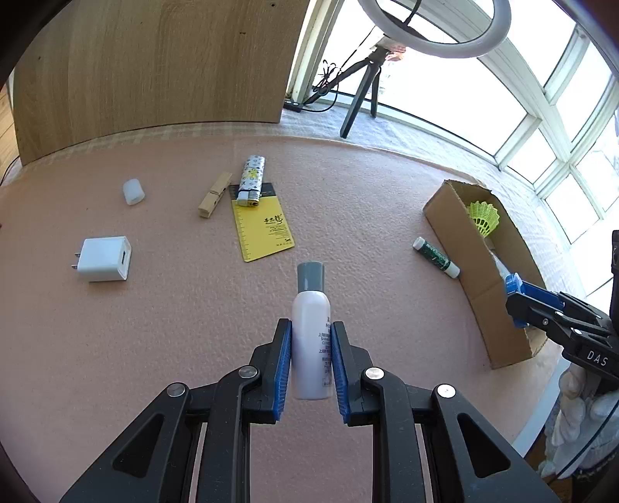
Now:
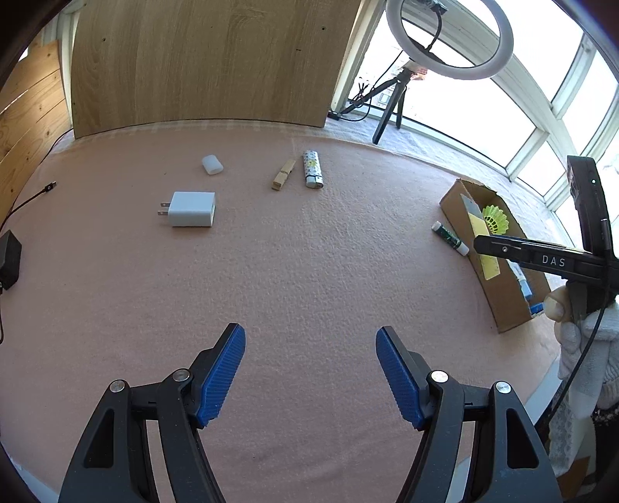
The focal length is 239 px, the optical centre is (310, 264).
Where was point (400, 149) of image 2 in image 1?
[375, 141]
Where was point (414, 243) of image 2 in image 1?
[388, 273]
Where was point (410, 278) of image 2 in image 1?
[380, 326]
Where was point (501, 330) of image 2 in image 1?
[496, 366]
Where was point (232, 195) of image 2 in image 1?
[151, 232]
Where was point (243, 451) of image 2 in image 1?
out of view
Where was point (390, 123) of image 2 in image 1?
[362, 111]
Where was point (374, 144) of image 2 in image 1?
[342, 138]
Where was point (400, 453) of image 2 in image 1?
out of view
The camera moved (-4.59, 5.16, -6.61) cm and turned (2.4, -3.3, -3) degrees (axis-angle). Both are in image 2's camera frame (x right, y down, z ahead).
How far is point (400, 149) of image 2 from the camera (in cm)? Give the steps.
Match in image 1: (375, 141)
Lens distortion: too large to triangulate
Estimated depth ~ 47.1 cm
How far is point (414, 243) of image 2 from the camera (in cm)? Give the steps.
Match in image 1: (388, 273)
Lens distortion: too large to triangulate
Estimated depth ~ 30.2 cm
